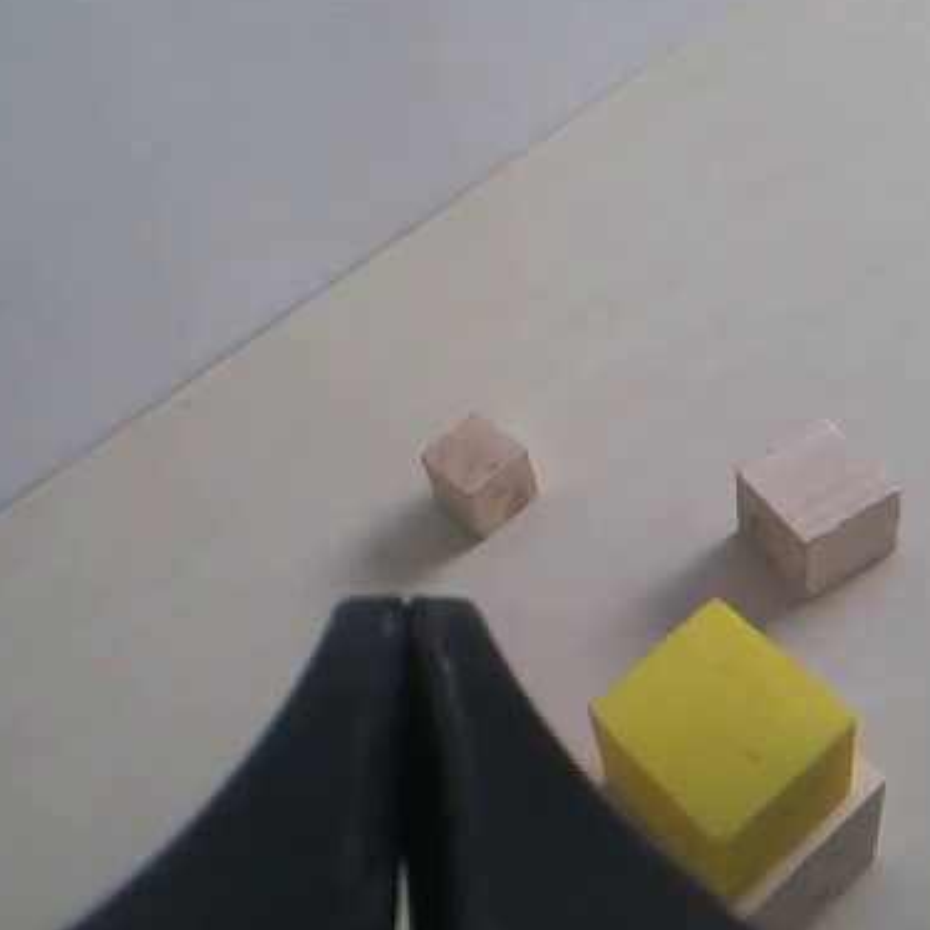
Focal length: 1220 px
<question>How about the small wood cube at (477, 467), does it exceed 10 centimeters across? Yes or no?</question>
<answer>no</answer>
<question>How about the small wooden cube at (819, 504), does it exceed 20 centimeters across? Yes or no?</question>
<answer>no</answer>
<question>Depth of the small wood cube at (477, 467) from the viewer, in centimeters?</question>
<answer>60 centimeters</answer>
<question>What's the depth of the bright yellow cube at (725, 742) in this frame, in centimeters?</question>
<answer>38 centimeters</answer>
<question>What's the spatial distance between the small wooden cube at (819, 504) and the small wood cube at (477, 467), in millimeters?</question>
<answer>160 millimeters</answer>
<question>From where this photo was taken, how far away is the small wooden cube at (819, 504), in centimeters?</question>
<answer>53 centimeters</answer>
